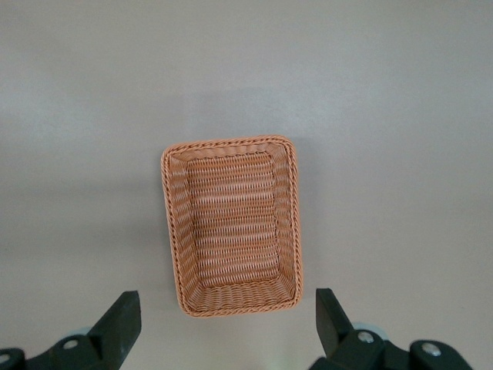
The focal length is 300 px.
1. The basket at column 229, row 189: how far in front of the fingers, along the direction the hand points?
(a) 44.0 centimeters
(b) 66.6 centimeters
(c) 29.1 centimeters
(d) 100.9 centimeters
a
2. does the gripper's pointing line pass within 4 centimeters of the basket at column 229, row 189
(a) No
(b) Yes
b
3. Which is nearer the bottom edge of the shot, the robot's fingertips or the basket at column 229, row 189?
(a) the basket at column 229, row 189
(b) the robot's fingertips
b
